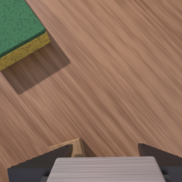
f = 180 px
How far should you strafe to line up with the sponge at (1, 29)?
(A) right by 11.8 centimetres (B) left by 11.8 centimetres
B
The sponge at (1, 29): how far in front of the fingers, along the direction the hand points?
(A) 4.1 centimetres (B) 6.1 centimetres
B
